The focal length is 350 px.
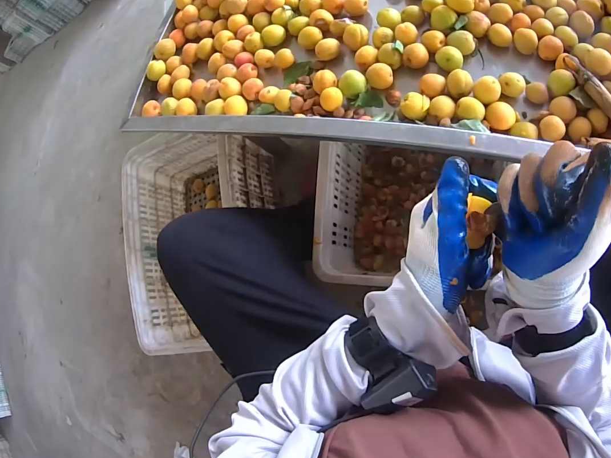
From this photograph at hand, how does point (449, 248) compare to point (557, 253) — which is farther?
point (449, 248)

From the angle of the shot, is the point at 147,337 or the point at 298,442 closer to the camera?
the point at 298,442

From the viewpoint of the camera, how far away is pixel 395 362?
10.94 inches

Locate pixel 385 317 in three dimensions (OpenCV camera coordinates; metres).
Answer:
(0.065, 0.075, 0.283)

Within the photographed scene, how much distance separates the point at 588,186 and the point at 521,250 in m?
0.080

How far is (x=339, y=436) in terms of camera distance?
0.881 ft

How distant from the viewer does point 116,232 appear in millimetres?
1209

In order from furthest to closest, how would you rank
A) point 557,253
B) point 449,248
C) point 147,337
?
point 147,337 > point 449,248 > point 557,253

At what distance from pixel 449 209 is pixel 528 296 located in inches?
3.69

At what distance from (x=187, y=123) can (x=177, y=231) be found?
0.623 feet

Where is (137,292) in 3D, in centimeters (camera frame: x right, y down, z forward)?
(-42.6, 15.8, 79.2)

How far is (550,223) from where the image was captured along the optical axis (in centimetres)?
19.0

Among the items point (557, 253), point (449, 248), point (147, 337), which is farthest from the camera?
point (147, 337)

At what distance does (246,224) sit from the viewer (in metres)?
0.512

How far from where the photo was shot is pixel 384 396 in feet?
0.902

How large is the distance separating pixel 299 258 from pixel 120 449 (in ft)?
4.251

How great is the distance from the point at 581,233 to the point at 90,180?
1.614 meters

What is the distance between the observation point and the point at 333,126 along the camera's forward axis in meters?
0.448

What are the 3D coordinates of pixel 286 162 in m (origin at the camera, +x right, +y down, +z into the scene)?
(-0.056, -0.181, 0.951)

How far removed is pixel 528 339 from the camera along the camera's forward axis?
243mm

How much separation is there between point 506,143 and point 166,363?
3.739 feet

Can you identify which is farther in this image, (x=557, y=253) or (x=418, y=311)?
(x=418, y=311)

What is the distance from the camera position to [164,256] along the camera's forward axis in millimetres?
451
